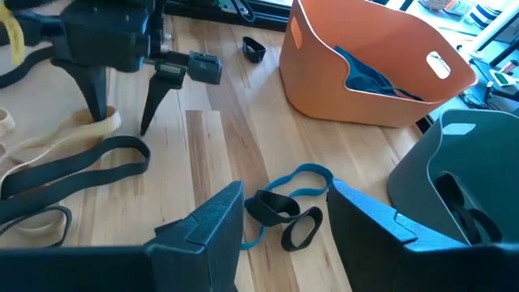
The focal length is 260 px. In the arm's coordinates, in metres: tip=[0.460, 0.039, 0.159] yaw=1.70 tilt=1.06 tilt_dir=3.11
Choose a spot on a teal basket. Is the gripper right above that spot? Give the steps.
Teal basket: pixel (467, 147)
Going straight down, the gripper lands at: (224, 279)
Error right in the picture ≈ 0.322 m
Error up in the picture ≈ 0.182 m
Picture right, in the arm's axes = (cos(yaw), sin(yaw)) = (cos(1.70), sin(1.70)) = (-0.129, 0.992)
Picture up, in the arm's axes = (-sin(yaw), cos(yaw)) = (-0.992, -0.129)
Move = error right · picture right + error up · picture up = 0.322 · (-0.129, 0.992) + 0.182 · (-0.992, -0.129) = (-0.222, 0.296) m
Target = tip + move = (0.460, 0.039) + (-0.222, 0.296) = (0.238, 0.335) m
Distance to move = √((-0.222)² + 0.296²) = 0.370 m
Lined up (within 0.02 m)? 0.370 ≥ 0.02, so no
